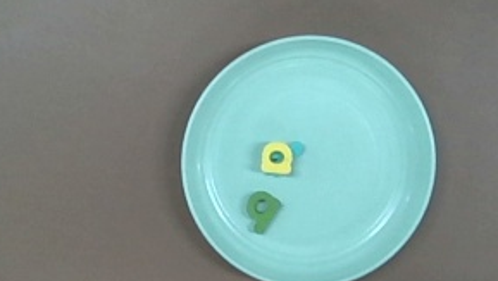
Operator: Let's figure out how wide the blue plate is. Measure in centimetres.
Robot: 19.9 centimetres
Operator: What distance is the blue plate from the camera at? Measure in centimetres.
Robot: It's about 53.3 centimetres away.
